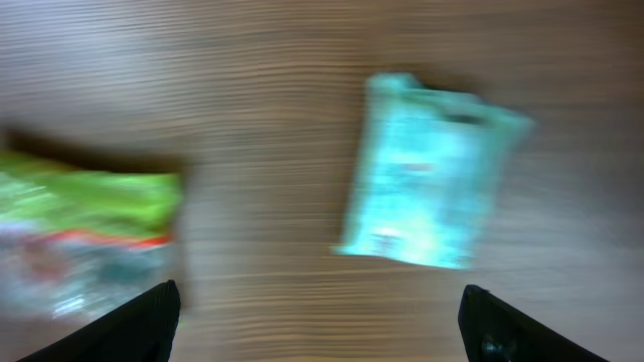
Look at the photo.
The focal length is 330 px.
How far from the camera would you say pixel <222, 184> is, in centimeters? 22.5 centimeters
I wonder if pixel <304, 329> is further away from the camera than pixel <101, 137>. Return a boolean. True
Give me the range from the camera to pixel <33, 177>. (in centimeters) 19.1 centimeters
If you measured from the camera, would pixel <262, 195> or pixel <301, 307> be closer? Pixel <262, 195>
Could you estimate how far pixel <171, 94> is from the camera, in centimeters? 20.0 centimeters
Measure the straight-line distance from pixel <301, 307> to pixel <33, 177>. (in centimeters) 20.6 centimeters
